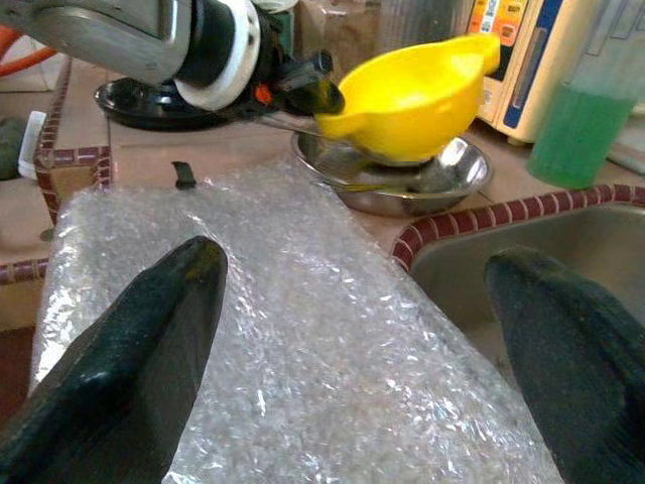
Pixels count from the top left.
**Depth of the small steel dish seen at (403, 176) from the viewer (meters)? Answer in JSON.**
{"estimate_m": 0.348}

**What is the distance between the camera and the spot at pixel (270, 413) (meters)? Answer in JSON.**
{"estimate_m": 0.146}

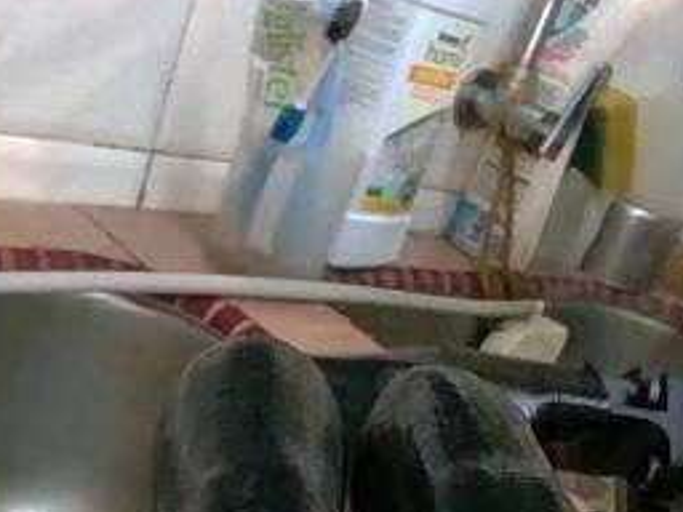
**Depth of the spot at pixel (204, 6) from the viewer (meters)? Answer in JSON.**
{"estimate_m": 0.620}

**What is the distance between the camera and the spot at pixel (305, 137) (meters)? Answer in JSON.**
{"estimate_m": 0.572}

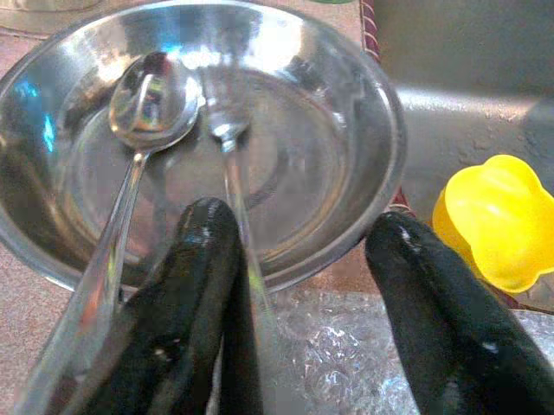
**Depth of the spot at pixel (510, 25) from the viewer (meters)? Answer in JSON.**
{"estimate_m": 0.339}

**What is the distance between the camera and the spot at pixel (61, 140) (meters)? Answer in JSON.**
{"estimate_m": 0.156}

